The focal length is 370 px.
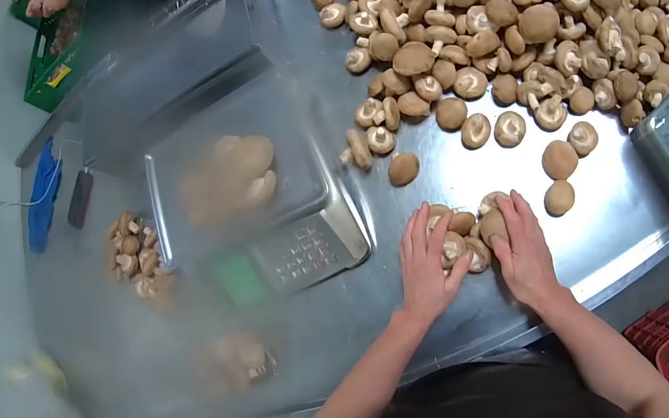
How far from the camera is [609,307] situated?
3.416 ft

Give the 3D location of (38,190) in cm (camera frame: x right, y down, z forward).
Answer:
(-107.4, -2.2, 99.8)

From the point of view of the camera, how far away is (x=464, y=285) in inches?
20.91

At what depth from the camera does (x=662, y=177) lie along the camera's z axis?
0.401m

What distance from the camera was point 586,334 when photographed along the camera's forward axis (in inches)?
13.45

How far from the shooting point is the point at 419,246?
0.507 metres

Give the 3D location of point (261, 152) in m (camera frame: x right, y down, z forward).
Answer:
(-0.106, -0.080, 0.520)

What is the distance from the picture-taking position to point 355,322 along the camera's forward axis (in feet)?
1.930

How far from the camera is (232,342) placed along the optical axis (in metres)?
0.664

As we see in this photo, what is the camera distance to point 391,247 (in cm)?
58.5

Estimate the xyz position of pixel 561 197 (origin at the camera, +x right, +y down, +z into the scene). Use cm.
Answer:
(33.0, -0.7, 46.2)

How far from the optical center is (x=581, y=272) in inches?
18.41
